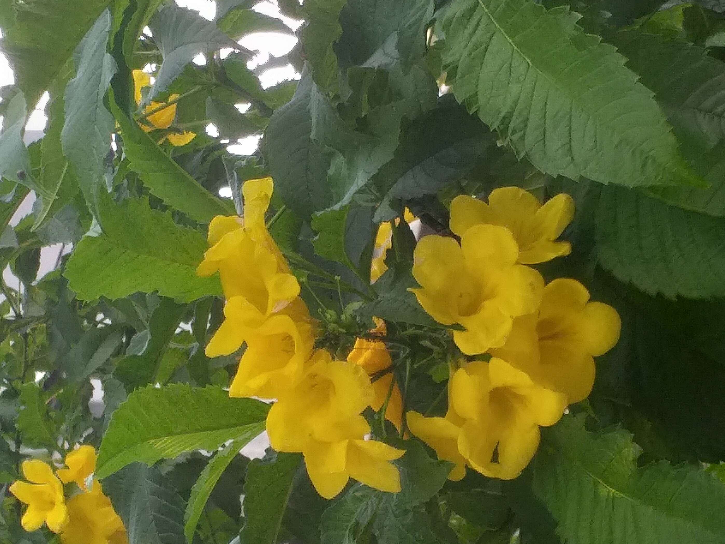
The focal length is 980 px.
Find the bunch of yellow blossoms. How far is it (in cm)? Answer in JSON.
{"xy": [290, 357], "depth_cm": 34.2}
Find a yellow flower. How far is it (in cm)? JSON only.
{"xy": [492, 418], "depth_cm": 33.4}
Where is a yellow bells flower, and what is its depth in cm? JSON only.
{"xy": [476, 285], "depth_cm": 33.6}
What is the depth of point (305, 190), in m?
0.371
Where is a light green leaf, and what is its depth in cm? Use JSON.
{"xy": [553, 87], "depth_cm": 29.3}
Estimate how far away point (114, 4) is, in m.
0.369
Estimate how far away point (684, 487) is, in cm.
31.0
